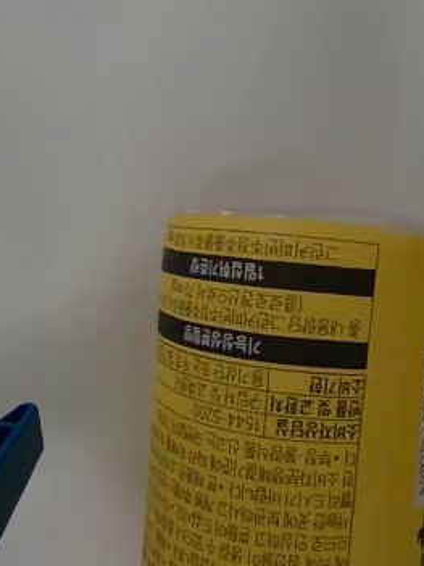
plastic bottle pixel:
<295, 489>
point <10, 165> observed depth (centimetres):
17
